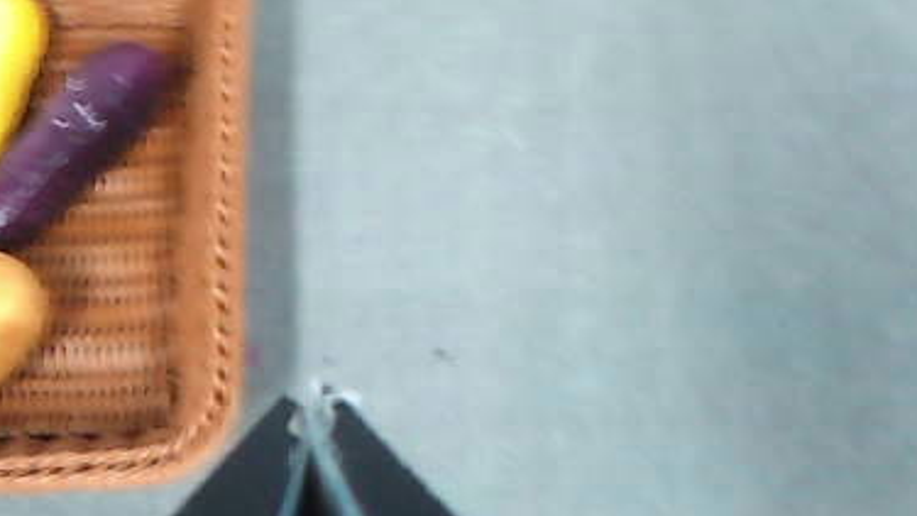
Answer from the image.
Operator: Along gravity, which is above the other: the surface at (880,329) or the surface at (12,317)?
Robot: surface at (12,317)
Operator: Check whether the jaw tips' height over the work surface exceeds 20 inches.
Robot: no
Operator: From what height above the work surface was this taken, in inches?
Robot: 19.0
